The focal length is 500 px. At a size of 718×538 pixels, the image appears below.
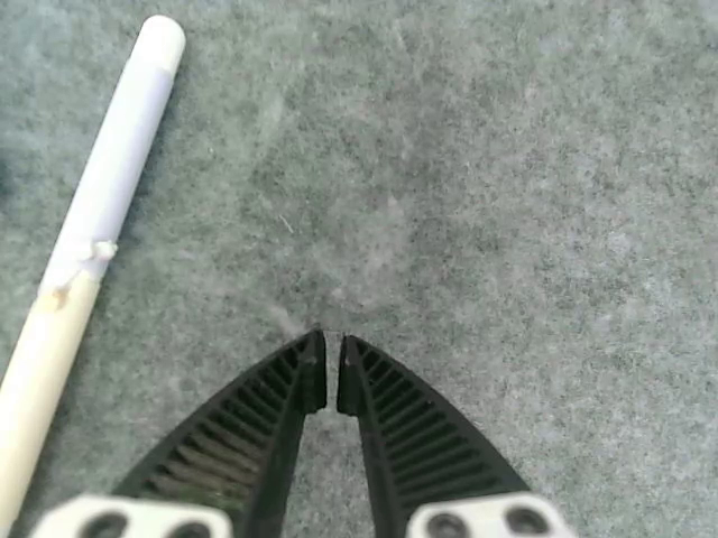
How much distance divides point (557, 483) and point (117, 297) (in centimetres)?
14.2

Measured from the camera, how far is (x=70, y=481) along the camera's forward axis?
0.123m

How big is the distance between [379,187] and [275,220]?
3.4 cm

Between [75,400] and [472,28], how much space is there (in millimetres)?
163

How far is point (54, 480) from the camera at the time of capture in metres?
0.122

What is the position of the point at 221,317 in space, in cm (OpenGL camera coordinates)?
(-4.0, -1.3, -13.7)

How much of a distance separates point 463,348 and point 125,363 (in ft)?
0.314

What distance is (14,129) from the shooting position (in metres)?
0.129

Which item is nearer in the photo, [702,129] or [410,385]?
[410,385]

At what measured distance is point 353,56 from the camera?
0.517 ft

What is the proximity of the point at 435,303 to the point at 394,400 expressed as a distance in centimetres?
5.4

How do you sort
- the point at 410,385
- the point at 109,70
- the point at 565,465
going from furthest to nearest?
the point at 565,465 → the point at 109,70 → the point at 410,385

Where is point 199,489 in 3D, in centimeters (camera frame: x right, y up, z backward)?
(-2.7, -3.4, -8.0)

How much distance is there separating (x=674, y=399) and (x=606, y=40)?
0.132m

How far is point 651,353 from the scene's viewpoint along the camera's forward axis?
0.582 ft

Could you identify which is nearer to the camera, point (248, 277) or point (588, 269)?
point (248, 277)

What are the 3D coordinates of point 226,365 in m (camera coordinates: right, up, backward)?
(-0.039, -0.026, -0.136)

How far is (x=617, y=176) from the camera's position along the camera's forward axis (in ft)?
0.598

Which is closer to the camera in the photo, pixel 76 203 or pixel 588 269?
pixel 76 203

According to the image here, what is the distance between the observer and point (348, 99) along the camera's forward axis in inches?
6.11

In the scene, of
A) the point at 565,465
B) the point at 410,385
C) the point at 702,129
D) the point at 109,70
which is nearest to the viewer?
the point at 410,385

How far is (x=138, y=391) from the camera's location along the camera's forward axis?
5.09 inches

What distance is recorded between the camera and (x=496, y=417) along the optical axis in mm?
158
